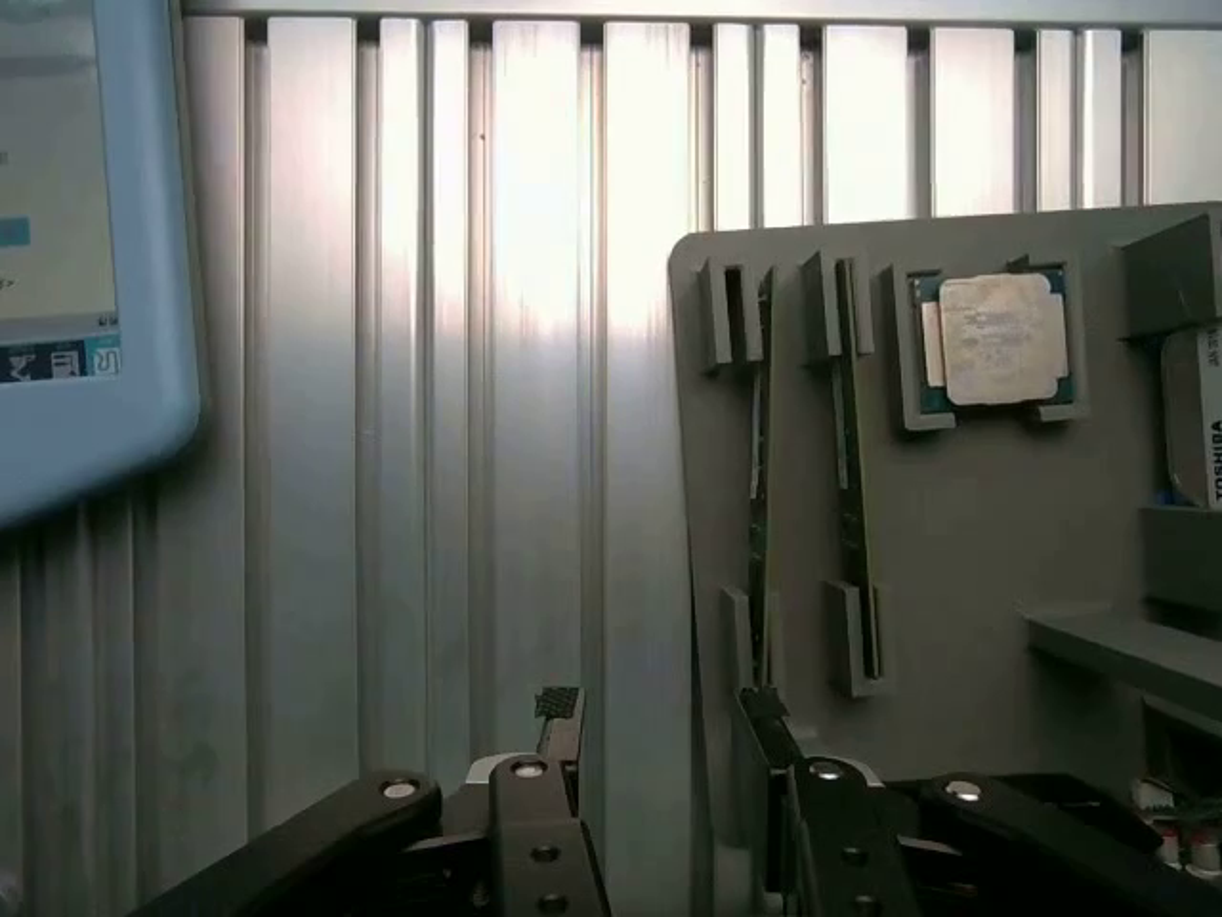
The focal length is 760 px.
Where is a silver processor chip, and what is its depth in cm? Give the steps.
Location: (995, 325)
Opposite edges: (924, 345), (1067, 334)
Size in the image = √((1067 − 924)² + (345 − 334)²) = 143 px
Physical size ≈ 5.0 cm
Depth = focal length × physical size ÷ size in the image = 760 × 5.0 ÷ 143 = 26.6 cm
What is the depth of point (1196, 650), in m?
0.214
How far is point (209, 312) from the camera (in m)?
0.264
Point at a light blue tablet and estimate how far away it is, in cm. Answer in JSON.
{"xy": [100, 367], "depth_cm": 23.2}
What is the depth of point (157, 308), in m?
0.232
